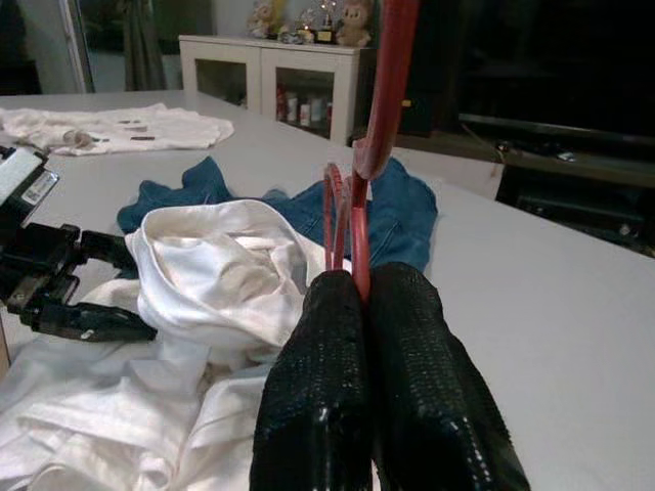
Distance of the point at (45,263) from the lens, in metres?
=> 0.266 metres
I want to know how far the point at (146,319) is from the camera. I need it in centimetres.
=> 23.5 centimetres
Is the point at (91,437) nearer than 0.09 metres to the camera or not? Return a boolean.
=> False
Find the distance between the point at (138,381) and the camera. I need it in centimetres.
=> 25.3 centimetres
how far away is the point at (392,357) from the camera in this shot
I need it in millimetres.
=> 64 millimetres
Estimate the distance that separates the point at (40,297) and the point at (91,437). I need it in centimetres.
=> 9.4 centimetres
